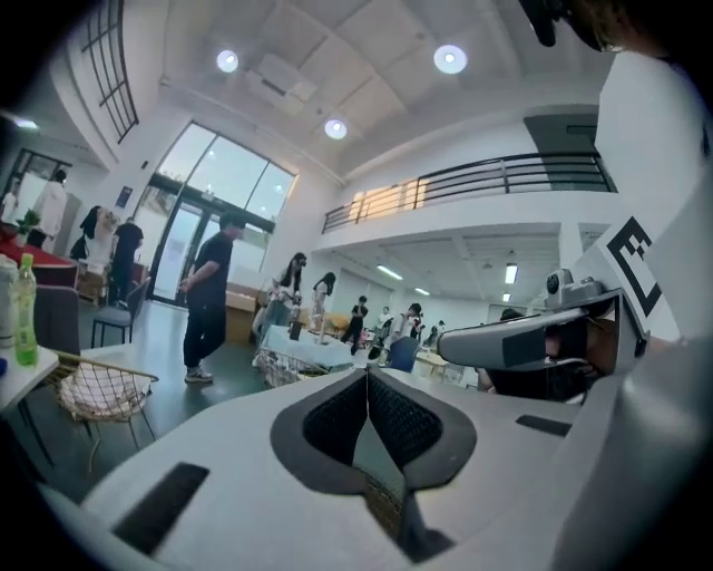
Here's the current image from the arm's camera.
Subtracting the depth of pixel (450, 212) from that of pixel (408, 218) gives 0.48 m.
From the lens, pixel (248, 263) is about 3.77 m away.
Judging by eye, pixel (469, 145) is 2.23 m from the camera.
Pixel (233, 254) sits 3.51 m from the camera.
In the depth comparison of pixel (449, 163) and pixel (295, 252), the closer one is pixel (449, 163).
